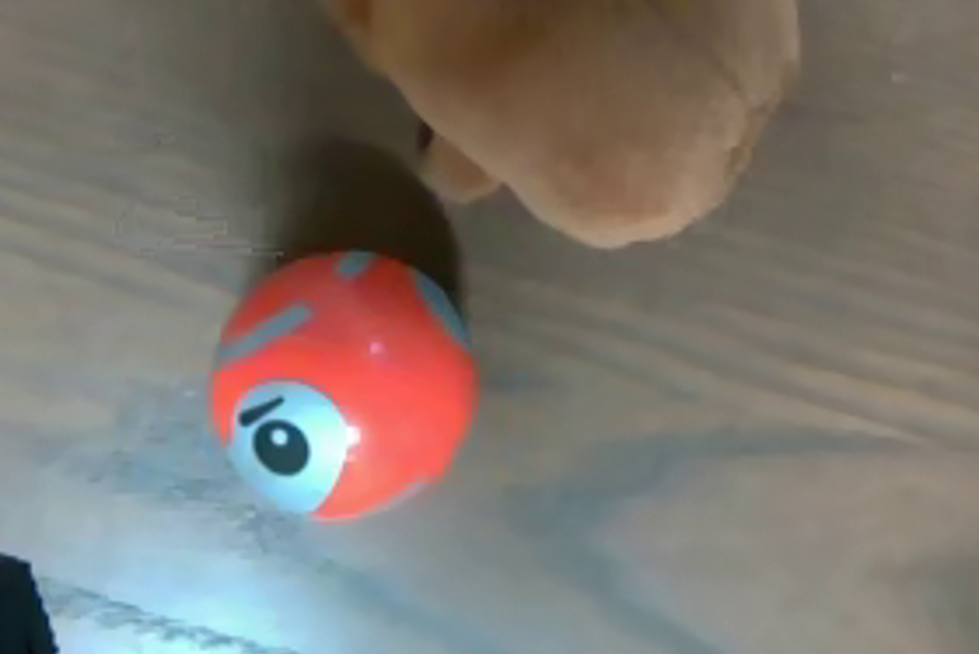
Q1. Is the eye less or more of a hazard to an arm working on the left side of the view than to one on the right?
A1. more

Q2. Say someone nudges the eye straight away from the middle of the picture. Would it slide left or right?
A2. left

